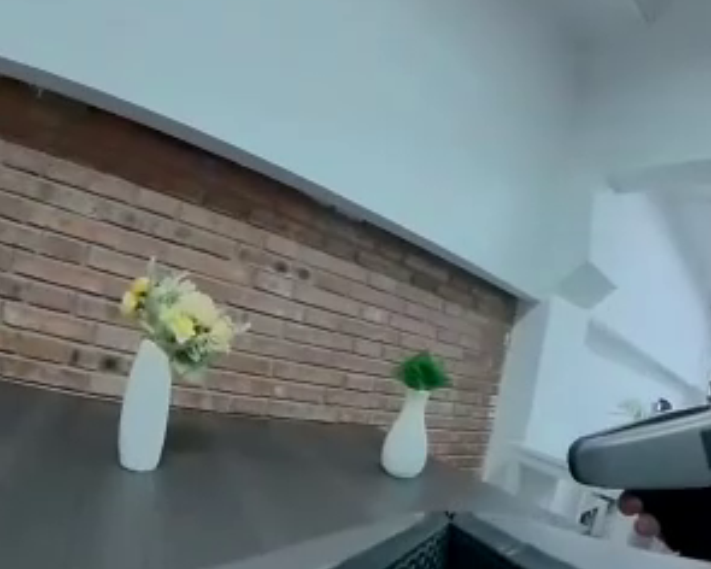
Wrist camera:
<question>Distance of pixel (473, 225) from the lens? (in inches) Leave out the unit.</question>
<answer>53.4</answer>
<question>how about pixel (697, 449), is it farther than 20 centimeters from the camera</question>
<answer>no</answer>
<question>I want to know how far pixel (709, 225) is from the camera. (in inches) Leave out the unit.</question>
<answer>104.3</answer>
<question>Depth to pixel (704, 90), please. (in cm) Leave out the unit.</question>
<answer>119.6</answer>
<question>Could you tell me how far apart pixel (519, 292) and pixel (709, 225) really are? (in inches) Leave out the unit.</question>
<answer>122.9</answer>
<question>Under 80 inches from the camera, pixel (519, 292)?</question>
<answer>yes</answer>
